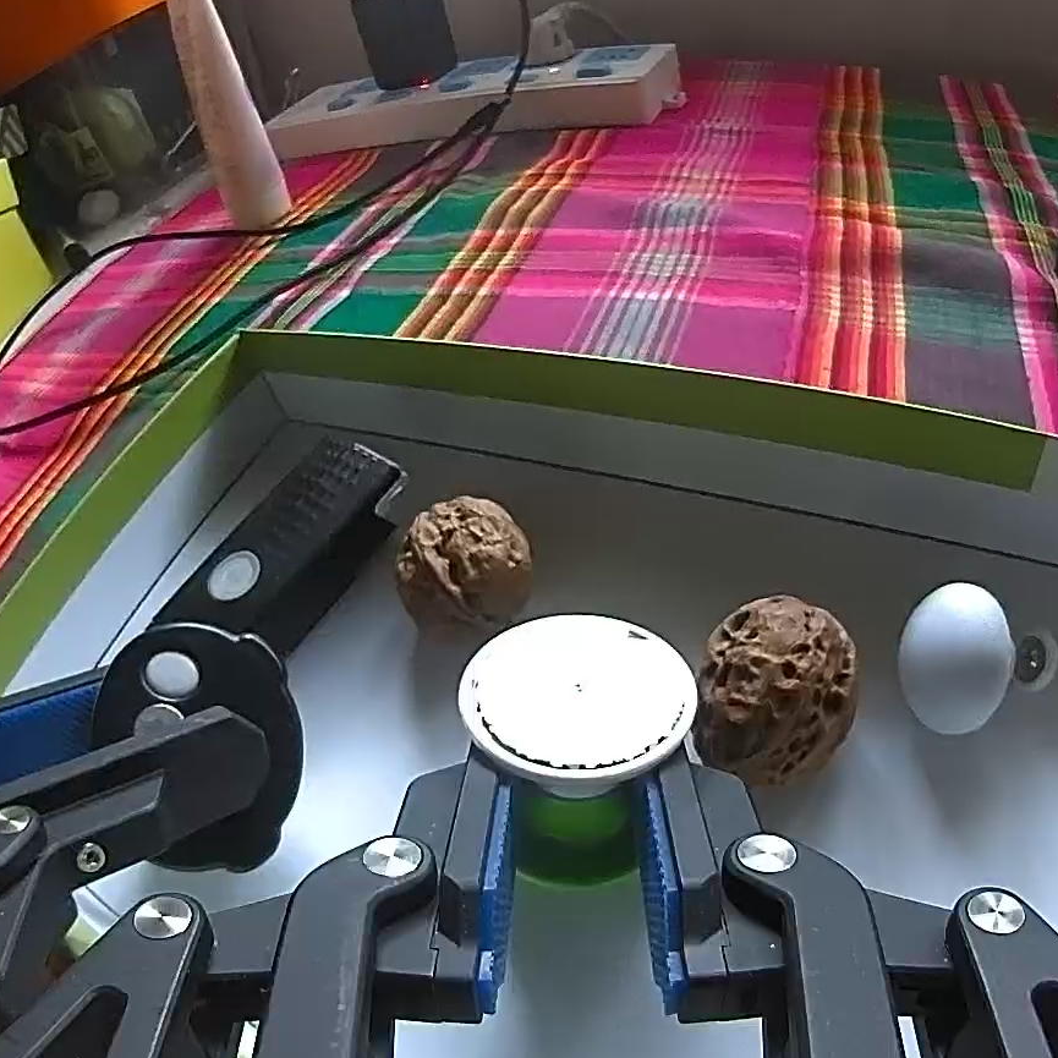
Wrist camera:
| the brown walnut width, estimated | 2.7 cm |
| depth order the brown walnut vs the darker pitted nut - farther | the brown walnut |
| the round white lid z distance from camera | 10.2 cm |
